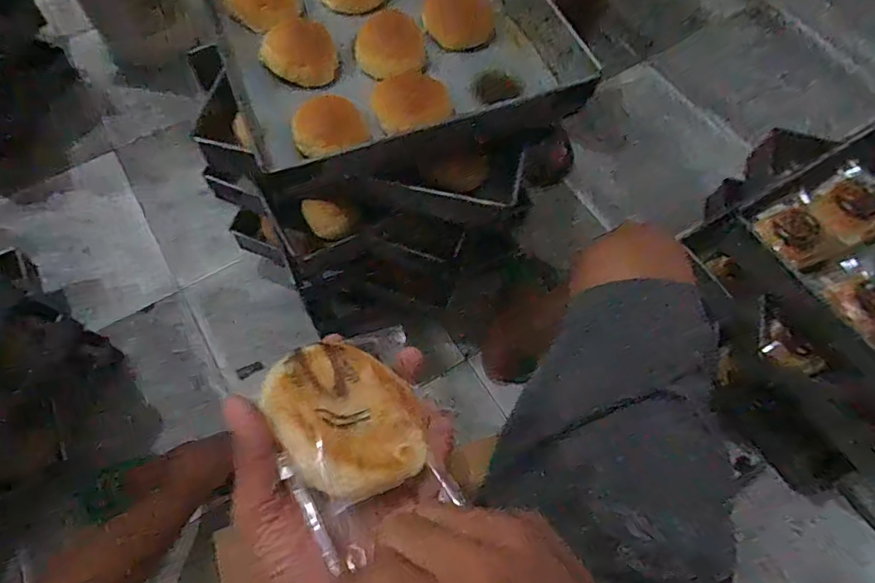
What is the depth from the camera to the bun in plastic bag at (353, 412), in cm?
30.6
